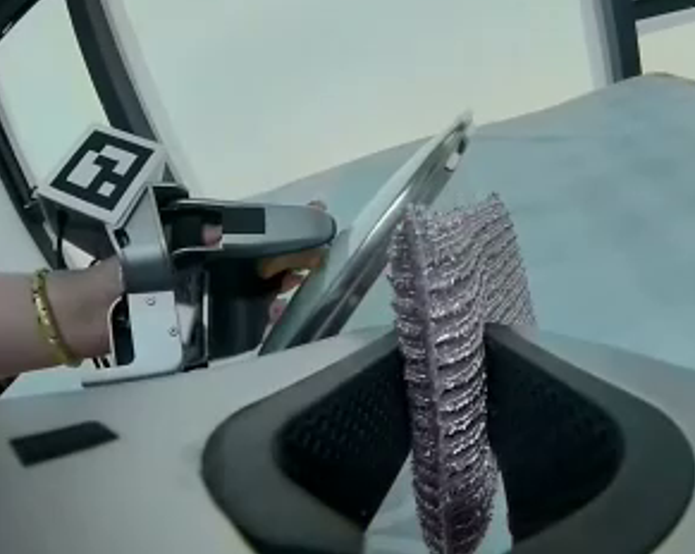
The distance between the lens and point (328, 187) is 31.0 inches.
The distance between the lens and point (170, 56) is 43.8 inches.
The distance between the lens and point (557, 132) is 21.5 inches.
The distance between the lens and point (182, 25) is 40.8 inches.
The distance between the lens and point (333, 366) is 3.5 inches.
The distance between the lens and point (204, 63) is 43.5 inches.
